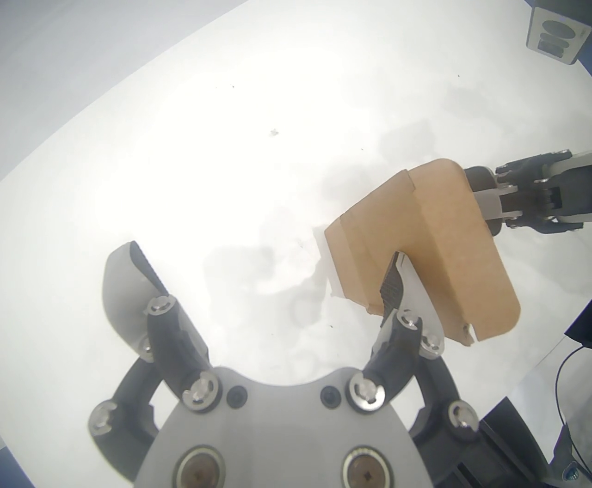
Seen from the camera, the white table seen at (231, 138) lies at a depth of 26.6cm.
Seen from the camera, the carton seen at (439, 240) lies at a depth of 10.6cm.
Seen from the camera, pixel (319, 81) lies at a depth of 27.0cm.
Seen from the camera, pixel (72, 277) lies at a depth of 25.5cm.
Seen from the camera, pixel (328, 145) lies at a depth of 26.3cm.
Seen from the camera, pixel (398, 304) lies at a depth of 9.1cm.
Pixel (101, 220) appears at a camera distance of 26.0cm.
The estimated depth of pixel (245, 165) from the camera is 26.3cm.
